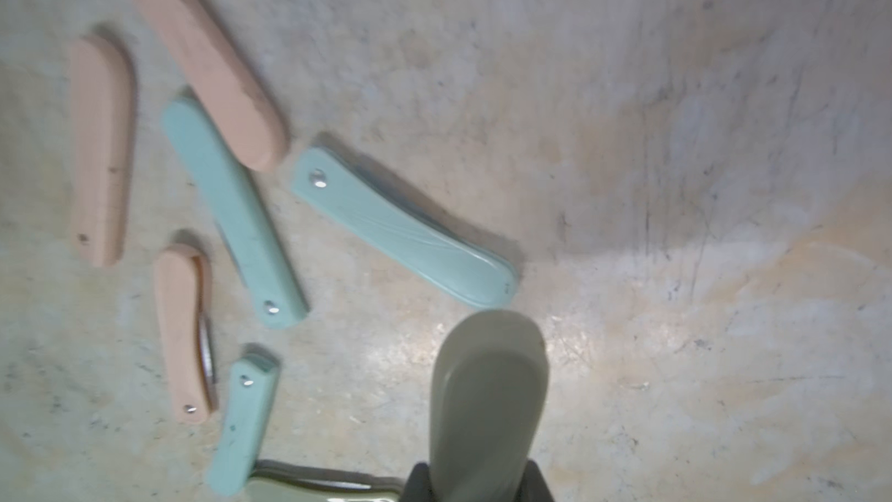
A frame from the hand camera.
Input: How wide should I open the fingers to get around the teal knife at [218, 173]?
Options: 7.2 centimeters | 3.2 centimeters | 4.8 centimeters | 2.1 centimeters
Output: 2.1 centimeters
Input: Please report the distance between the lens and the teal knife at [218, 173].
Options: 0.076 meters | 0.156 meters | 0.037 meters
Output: 0.156 meters
